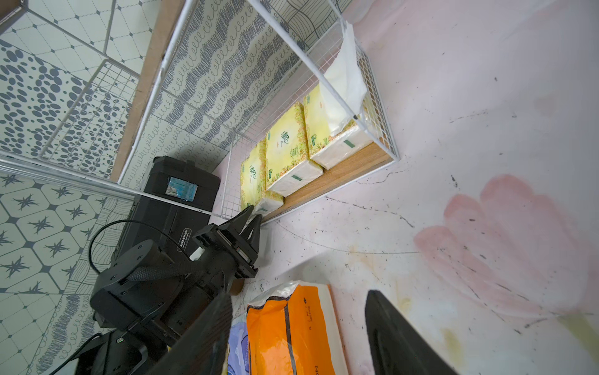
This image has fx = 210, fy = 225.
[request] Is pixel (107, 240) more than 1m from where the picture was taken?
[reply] No.
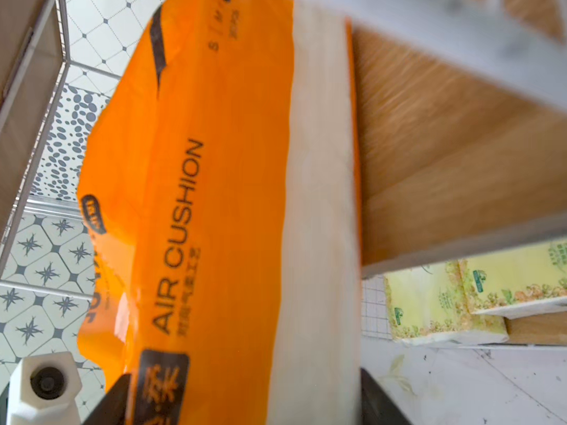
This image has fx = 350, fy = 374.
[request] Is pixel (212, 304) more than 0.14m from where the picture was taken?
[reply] No.
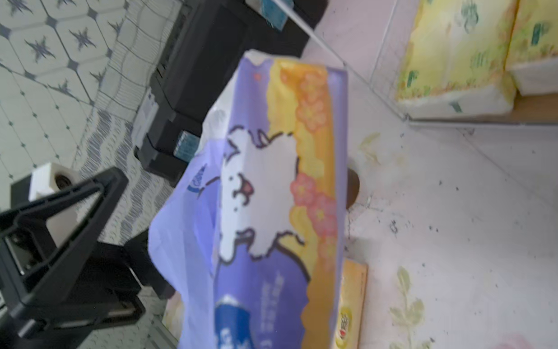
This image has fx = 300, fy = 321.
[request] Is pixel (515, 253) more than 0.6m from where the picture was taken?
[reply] No.
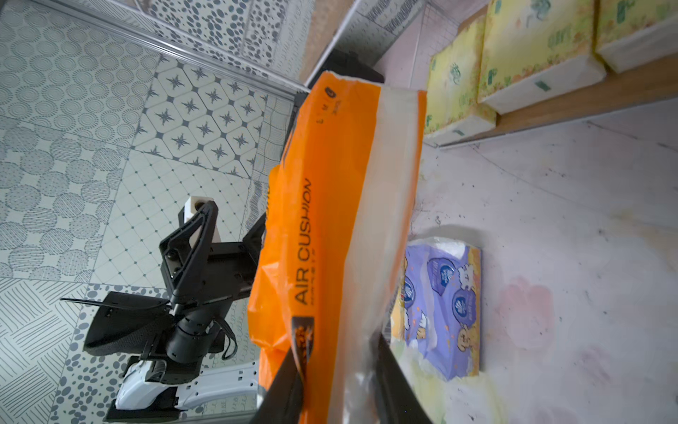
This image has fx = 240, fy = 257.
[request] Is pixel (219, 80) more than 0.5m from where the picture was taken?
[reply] Yes.
